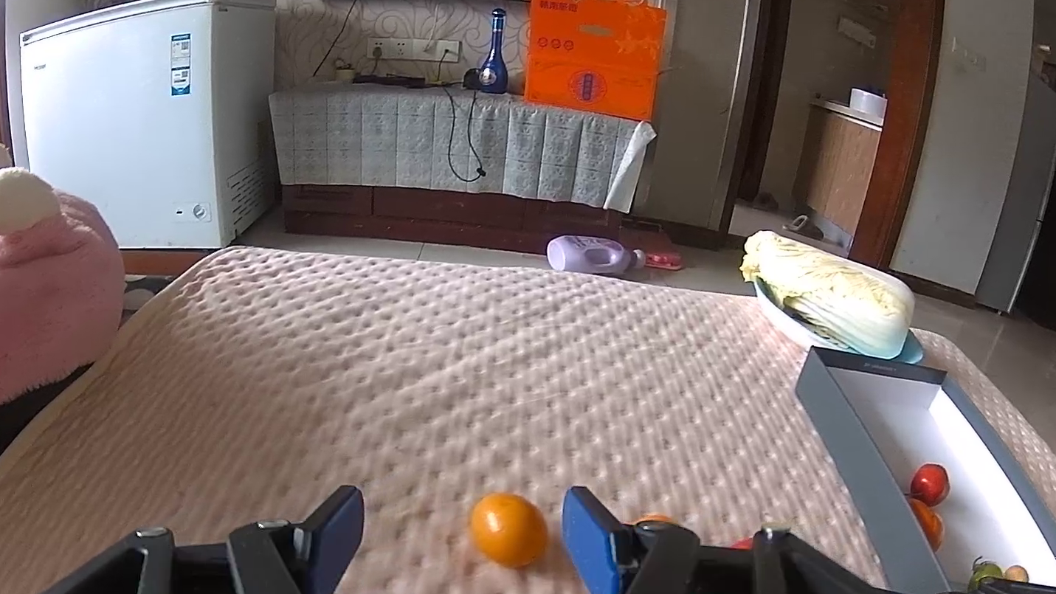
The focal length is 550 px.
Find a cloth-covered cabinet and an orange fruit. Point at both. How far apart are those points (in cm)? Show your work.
Cloth-covered cabinet: pixel (457, 143), depth ≈ 163.1 cm
Orange fruit: pixel (509, 529), depth ≈ 23.7 cm
Offset in the image plane ≈ 77.9 cm
Depth offset = 163.1 - 23.7 = 139.4 cm
Straight-line distance = √(offset in the image plane² + depth offset²) = √(77.9² + 139.4²) = 159.7 cm
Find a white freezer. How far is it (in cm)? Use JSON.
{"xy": [147, 114], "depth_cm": 138.1}
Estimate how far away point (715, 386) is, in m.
0.39
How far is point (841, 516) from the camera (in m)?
0.28
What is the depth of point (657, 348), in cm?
43.5
